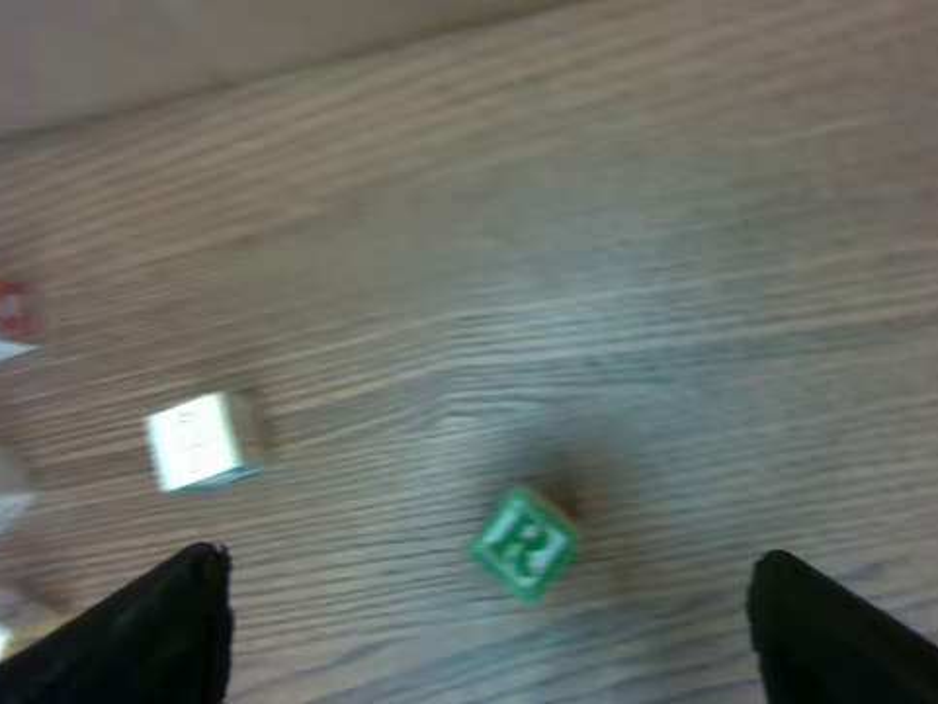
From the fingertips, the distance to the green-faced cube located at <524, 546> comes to 127 mm.
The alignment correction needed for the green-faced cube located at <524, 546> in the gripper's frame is 5 mm right and 81 mm down.
